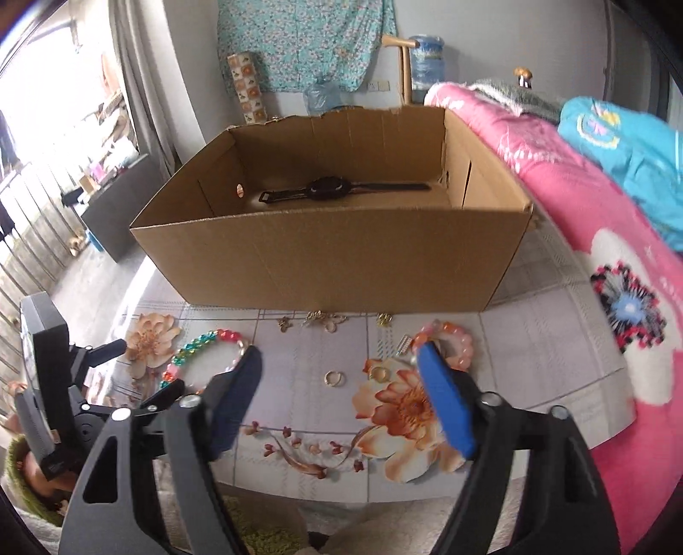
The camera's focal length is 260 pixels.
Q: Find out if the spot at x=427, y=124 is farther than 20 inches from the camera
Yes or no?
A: no
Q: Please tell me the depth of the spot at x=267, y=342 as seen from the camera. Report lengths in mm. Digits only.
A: 220
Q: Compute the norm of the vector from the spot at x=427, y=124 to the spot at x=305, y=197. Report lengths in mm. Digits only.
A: 191
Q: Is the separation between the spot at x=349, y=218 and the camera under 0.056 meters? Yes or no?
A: no
